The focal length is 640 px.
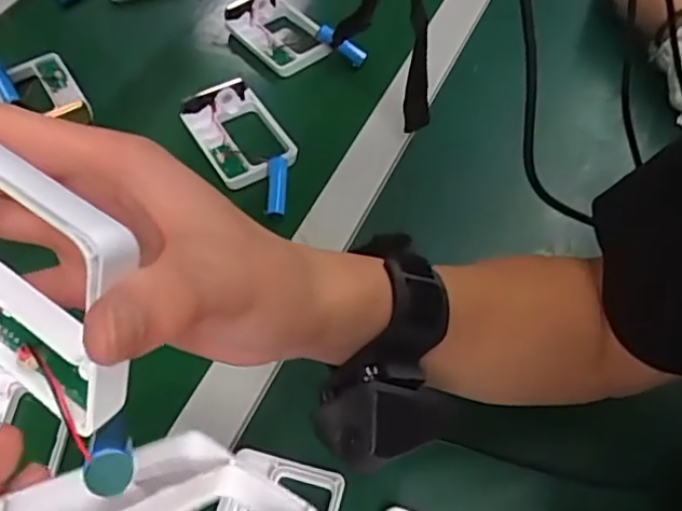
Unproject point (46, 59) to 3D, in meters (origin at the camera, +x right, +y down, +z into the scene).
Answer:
(-0.283, -0.187, 0.601)

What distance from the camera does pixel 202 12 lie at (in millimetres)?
701

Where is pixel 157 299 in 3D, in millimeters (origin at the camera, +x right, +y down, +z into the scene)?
(-44, 10, 149)

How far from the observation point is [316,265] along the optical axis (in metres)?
0.227

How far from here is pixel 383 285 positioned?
0.834 ft

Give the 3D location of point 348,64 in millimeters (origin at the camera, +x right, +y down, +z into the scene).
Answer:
(5, -180, 601)

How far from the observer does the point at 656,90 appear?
579 mm

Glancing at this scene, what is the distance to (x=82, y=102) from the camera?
1.799ft

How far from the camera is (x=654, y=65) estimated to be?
22.78 inches

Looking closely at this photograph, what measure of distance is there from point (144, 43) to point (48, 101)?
0.607 ft

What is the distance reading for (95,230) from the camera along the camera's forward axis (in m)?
0.145

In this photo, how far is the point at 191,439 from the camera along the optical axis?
0.256m

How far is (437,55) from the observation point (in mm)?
715

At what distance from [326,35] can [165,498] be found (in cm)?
49.1

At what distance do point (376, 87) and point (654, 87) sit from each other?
24.7 centimetres
